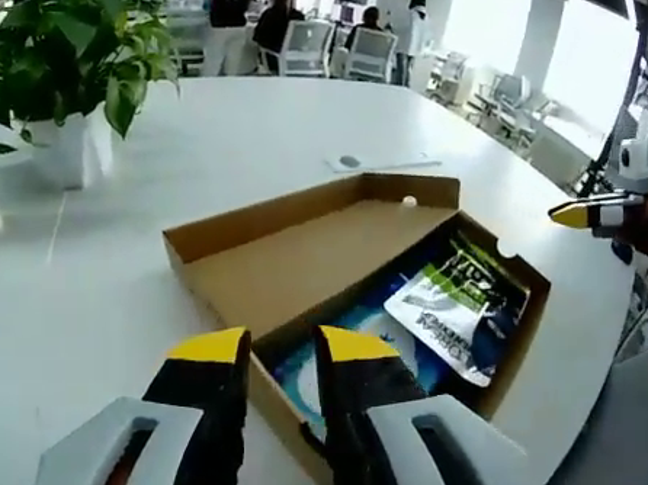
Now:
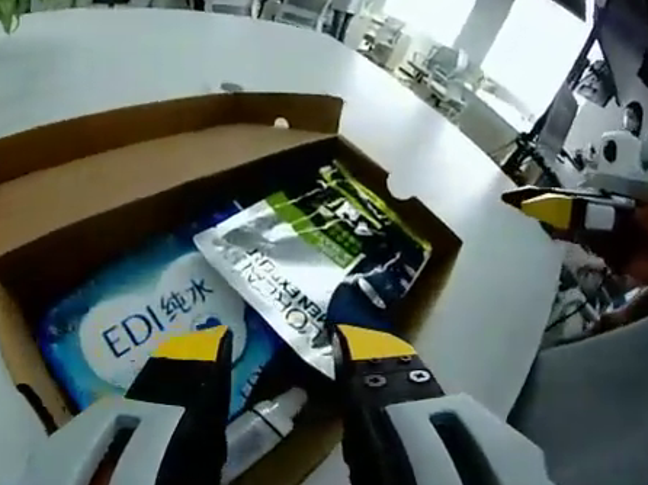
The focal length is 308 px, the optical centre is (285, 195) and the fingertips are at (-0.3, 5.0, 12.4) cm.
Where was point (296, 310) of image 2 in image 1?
[453, 345]
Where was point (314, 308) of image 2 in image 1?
[464, 343]
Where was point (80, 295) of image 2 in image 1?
[299, 354]
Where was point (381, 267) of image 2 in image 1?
[498, 310]
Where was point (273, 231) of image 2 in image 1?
[431, 293]
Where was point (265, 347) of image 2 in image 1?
[431, 372]
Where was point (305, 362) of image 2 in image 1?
[464, 378]
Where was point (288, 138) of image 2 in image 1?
[422, 216]
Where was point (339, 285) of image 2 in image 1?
[476, 325]
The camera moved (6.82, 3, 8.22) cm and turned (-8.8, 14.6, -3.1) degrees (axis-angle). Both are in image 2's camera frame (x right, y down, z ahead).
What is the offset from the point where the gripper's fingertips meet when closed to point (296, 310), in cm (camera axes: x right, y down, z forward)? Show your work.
Same point in image 1: (453, 345)
Lens distortion: too large to triangulate
Depth ~ 16.4 cm
Right of the camera ~ 0.6 cm
Down from the camera ~ 6.4 cm
Offset = (right, down, depth) - fingertips = (0.6, 6.4, 16.4) - (-0.3, 5.0, 12.4) = (0.9, 1.4, 4.0) cm
Between the fingers? no
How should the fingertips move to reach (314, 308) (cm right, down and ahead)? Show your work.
Same point in image 1: (464, 343)
Lens distortion: too large to triangulate
Depth ~ 16.7 cm
Right of the camera ~ 1.6 cm
Down from the camera ~ 6.4 cm
Offset = (right, down, depth) - fingertips = (1.6, 6.4, 16.7) - (-0.3, 5.0, 12.4) = (1.9, 1.4, 4.3) cm
Between the fingers? no
